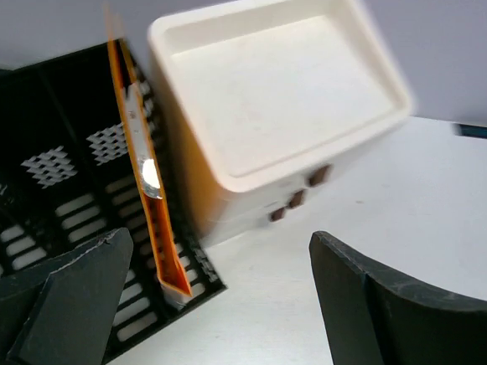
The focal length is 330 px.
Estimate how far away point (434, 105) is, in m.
0.722
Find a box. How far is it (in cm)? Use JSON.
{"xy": [279, 88], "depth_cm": 38.2}
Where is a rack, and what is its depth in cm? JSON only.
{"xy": [44, 163], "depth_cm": 42.3}
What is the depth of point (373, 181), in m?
0.662
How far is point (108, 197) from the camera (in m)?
0.541
